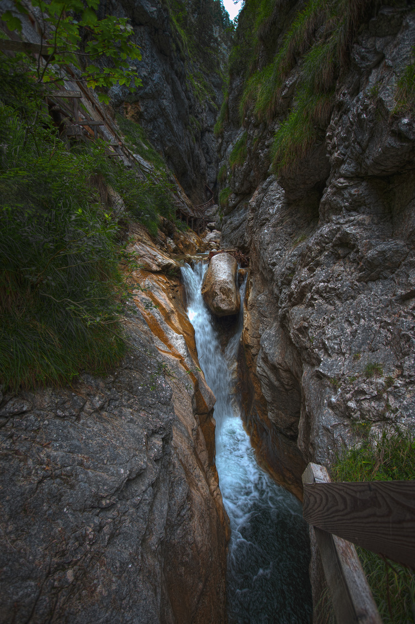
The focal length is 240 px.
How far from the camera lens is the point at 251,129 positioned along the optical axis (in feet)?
27.6

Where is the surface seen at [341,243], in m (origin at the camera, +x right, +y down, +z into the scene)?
(2.09, -1.07, 3.83)

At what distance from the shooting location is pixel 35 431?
221cm

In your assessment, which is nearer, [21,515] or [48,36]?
[21,515]

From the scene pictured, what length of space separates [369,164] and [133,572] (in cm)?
531

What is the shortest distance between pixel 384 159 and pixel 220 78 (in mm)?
35734

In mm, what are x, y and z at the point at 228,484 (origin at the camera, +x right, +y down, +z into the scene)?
(468, 3877, 5512)

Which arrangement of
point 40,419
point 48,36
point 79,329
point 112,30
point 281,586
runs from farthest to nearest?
point 48,36 > point 281,586 > point 79,329 > point 40,419 > point 112,30

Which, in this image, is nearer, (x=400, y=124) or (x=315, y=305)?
(x=400, y=124)

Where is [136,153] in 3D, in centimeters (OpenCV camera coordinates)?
(-434, -965, 1497)

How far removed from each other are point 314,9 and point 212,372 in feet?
29.1

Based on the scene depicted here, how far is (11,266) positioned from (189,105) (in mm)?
27264

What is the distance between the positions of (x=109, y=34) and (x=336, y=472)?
14.5 feet

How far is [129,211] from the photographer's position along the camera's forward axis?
7.23 m

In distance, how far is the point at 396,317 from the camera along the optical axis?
2.93m

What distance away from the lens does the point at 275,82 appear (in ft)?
21.5

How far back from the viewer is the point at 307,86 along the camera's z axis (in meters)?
4.57

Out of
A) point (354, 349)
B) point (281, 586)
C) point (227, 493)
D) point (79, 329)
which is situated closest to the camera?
point (79, 329)

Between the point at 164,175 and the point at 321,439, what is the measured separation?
1180 cm

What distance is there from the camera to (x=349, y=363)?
323 cm

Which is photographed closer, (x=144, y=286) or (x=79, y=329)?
(x=79, y=329)

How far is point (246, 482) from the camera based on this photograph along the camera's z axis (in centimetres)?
565

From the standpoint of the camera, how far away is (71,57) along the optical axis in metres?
1.98
